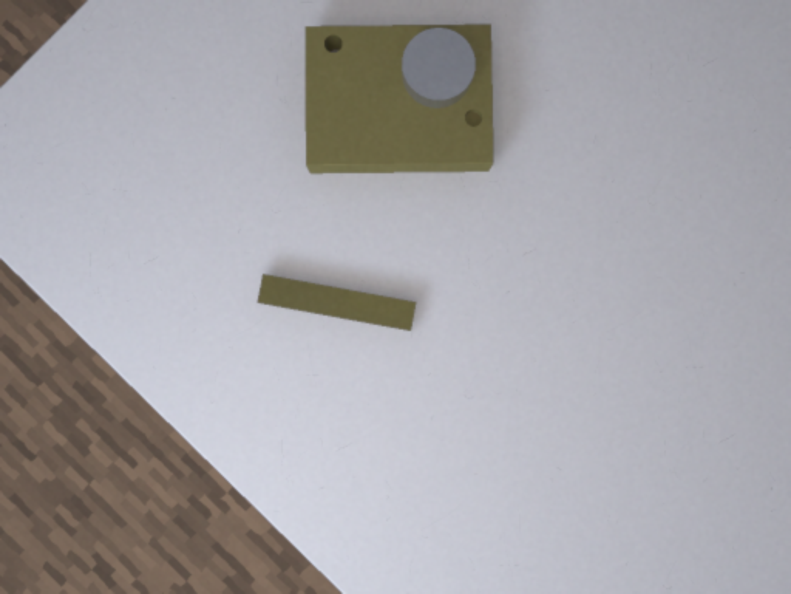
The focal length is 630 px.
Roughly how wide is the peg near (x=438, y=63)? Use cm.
about 4.2 cm
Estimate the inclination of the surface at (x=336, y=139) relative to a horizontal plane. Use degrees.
about 0 deg
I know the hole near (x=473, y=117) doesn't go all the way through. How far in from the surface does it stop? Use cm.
about 0.5 cm
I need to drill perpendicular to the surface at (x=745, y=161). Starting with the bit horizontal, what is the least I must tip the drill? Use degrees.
about 90 deg
